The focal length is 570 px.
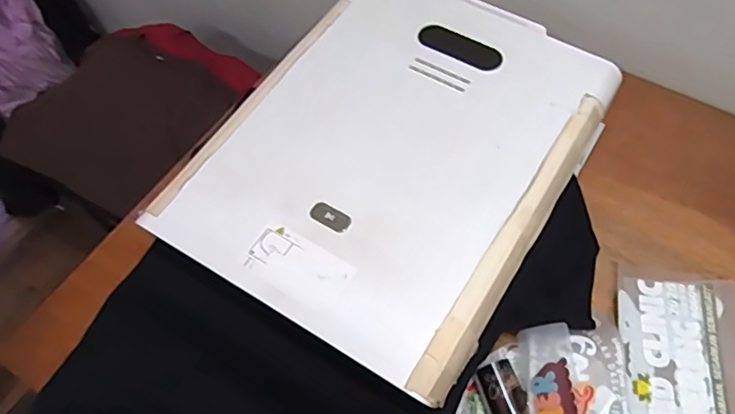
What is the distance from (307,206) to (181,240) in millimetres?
147

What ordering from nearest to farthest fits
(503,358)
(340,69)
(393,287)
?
1. (393,287)
2. (503,358)
3. (340,69)

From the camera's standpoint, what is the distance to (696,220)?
2.605ft

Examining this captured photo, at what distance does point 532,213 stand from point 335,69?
1.057 feet

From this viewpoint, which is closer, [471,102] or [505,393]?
[505,393]

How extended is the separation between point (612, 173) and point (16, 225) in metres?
1.81

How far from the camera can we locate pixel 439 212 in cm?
64.7

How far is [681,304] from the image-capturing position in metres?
0.73

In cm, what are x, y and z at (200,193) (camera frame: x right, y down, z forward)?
(-19.6, -1.6, 69.1)

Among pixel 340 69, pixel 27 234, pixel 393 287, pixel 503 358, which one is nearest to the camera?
pixel 393 287

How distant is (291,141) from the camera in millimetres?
703

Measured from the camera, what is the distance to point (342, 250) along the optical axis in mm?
642

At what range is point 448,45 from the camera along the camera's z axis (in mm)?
777

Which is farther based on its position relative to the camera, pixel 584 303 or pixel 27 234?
pixel 27 234

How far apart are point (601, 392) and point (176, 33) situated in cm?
119.0

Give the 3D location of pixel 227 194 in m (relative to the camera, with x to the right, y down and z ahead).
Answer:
(-0.164, -0.015, 0.684)

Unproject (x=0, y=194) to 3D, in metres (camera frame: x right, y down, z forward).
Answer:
(-1.152, -0.039, 1.885)

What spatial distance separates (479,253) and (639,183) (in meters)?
0.38

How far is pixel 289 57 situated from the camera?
2.569 ft

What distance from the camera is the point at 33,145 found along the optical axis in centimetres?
134.0

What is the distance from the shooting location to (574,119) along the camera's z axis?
0.69 meters

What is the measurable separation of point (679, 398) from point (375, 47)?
0.60m
